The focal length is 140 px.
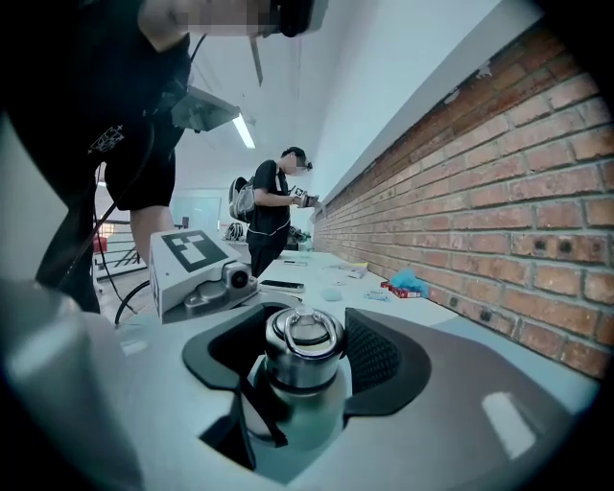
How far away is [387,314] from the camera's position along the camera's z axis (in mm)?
330

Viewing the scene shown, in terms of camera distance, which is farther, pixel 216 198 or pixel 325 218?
pixel 216 198

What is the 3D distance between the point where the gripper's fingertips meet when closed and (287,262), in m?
0.84

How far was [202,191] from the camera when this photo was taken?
346.5 cm

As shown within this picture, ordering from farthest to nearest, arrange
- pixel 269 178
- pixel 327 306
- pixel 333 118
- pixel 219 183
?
pixel 219 183
pixel 333 118
pixel 269 178
pixel 327 306

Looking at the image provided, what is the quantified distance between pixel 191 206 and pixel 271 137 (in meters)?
2.94

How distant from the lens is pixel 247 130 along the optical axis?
220.1cm

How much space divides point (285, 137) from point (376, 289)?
356.5 cm

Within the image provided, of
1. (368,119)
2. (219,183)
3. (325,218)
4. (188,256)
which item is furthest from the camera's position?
(219,183)

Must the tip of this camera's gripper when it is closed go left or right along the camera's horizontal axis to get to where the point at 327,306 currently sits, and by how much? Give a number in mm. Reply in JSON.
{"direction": "right", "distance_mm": 65}

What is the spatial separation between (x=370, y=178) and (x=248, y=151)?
3796 millimetres

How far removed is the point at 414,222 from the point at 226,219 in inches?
163.28

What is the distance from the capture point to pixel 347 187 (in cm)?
122.7

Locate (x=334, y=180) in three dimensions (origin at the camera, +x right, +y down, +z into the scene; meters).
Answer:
(0.260, -0.583, 1.274)

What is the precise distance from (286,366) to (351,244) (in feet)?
3.80

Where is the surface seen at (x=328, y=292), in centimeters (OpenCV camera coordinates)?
(7.2, 16.4, 45.7)

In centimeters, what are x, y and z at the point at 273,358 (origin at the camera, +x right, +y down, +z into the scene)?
(-2.0, 7.2, 7.4)

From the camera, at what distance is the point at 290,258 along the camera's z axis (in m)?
1.10

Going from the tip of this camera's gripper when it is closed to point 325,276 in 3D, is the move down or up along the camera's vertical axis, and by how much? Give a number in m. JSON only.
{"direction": "down", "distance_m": 0.105}

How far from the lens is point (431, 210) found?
15.78 inches

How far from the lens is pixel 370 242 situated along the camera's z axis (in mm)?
842

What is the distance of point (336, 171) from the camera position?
1196mm

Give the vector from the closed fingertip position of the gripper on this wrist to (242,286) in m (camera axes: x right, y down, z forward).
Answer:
(-0.057, -0.010, 0.026)

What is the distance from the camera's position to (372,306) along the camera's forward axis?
37.5cm

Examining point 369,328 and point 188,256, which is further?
point 188,256

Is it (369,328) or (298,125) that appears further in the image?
(298,125)

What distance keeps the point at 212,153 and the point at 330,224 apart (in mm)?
3809
